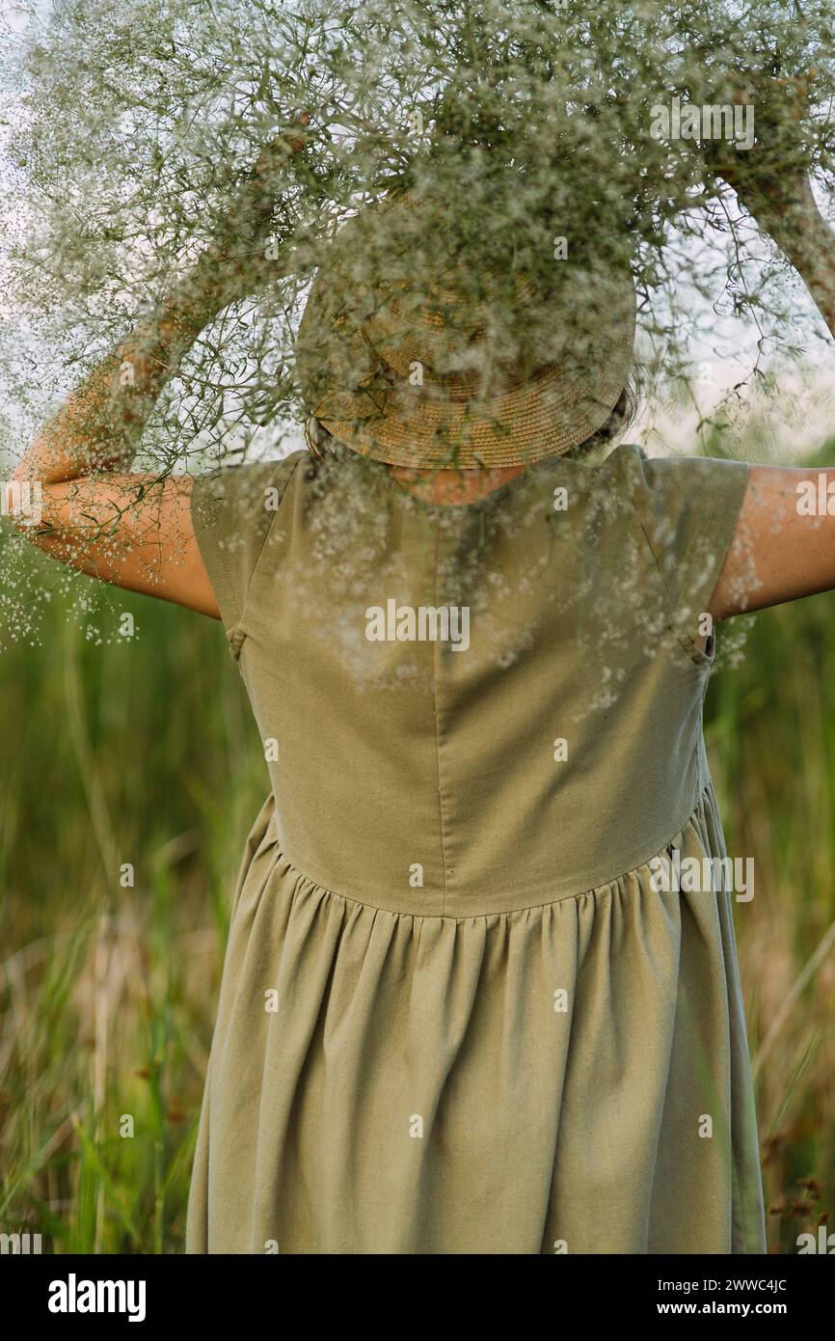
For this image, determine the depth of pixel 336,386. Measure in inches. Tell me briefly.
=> In camera coordinates, pixel 336,386 has a depth of 46.0 in.
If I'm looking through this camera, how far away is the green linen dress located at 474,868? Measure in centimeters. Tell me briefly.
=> The camera is separated from the green linen dress located at 474,868 by 132.6 cm.
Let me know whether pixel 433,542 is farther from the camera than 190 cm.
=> no
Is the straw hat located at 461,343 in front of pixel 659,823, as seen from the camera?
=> yes
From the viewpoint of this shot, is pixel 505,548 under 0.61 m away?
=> no
